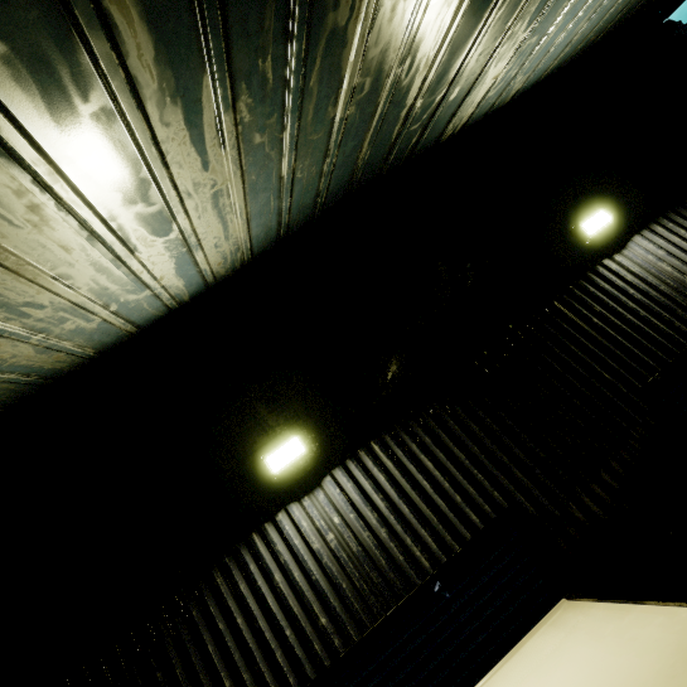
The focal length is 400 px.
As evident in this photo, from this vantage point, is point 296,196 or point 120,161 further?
point 296,196

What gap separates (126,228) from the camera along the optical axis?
256 centimetres

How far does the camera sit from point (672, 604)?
2273 mm

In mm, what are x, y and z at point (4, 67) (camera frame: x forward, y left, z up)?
(1332, 1176, 952)

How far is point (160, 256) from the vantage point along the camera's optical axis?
3.16 metres

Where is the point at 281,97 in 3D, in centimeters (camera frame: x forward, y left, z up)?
(244, 38, 149)

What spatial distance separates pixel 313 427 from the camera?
4.64 metres

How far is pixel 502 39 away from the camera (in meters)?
3.75

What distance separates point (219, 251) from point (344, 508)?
2.91 m

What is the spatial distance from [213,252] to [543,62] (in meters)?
4.69

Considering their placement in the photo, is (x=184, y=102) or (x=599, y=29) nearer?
(x=184, y=102)

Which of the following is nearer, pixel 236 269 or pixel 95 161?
pixel 95 161

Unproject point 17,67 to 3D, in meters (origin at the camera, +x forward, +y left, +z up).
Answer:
(1.36, 1.15, 0.97)

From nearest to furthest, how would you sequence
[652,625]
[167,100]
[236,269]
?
[167,100] < [652,625] < [236,269]

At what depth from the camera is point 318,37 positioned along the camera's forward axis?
219 centimetres

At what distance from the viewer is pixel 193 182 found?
2.59 metres

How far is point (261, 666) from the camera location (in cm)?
366

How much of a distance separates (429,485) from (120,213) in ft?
12.3

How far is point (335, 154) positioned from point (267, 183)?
750 mm

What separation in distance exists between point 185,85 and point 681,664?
343cm

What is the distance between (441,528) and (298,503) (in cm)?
149

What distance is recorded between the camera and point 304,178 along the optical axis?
3608 millimetres

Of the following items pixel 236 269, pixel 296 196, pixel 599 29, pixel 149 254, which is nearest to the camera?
pixel 149 254
